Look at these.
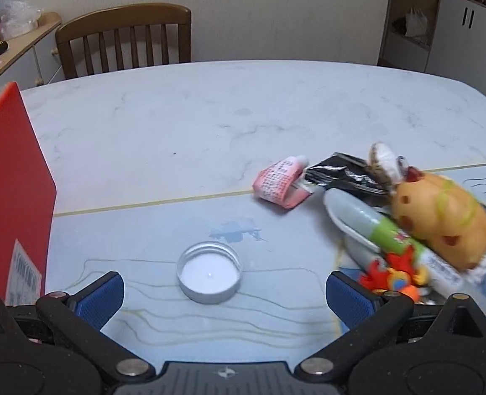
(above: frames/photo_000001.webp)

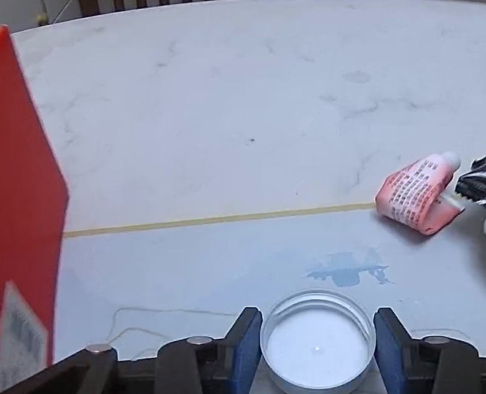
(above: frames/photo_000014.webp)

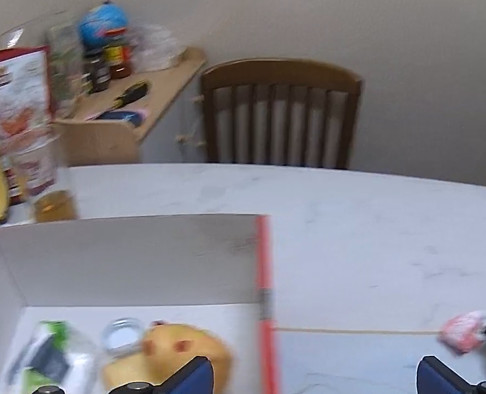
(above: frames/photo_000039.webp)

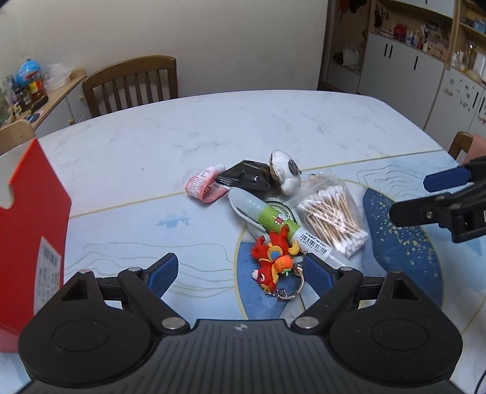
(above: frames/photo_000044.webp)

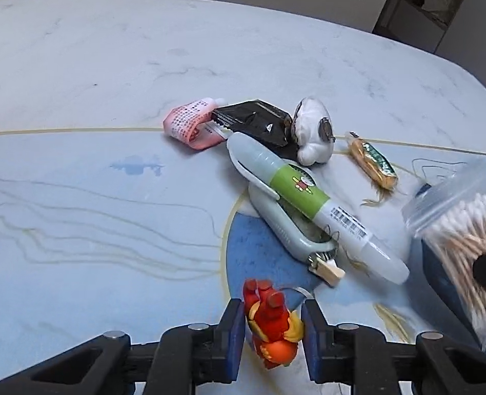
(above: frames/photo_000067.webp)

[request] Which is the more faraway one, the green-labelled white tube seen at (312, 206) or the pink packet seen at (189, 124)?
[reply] The pink packet is further away.
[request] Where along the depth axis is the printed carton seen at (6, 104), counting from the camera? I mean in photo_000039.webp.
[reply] Depth: 54.3 cm.
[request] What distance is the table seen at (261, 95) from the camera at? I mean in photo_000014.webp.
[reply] The depth is 31.7 cm.
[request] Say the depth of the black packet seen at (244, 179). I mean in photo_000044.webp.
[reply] The black packet seen at (244, 179) sits about 22.7 cm away.
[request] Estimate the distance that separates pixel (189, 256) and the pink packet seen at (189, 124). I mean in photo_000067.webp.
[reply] Approximately 9.6 cm.
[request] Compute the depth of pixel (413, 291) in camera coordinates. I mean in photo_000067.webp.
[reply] Around 23.7 cm.
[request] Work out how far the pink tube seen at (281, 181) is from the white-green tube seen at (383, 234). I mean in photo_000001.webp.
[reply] roughly 8.3 cm
